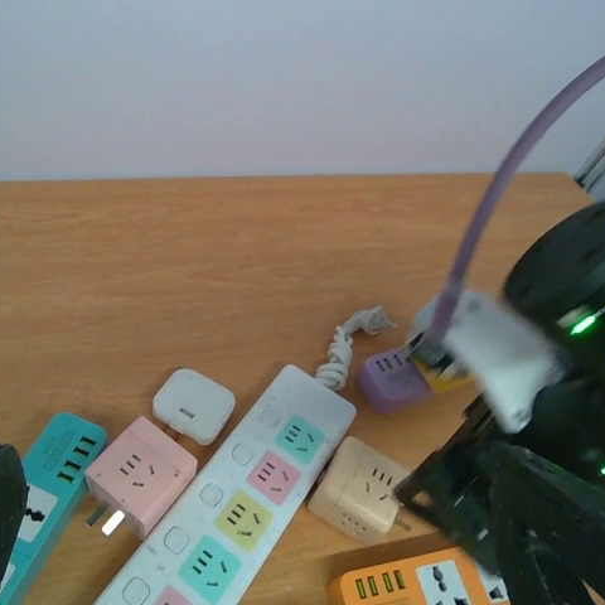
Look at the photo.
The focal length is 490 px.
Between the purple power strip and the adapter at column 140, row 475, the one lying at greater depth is the purple power strip.
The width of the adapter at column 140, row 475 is 6.2 cm.
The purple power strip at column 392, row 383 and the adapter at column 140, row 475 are 25.0 cm apart.
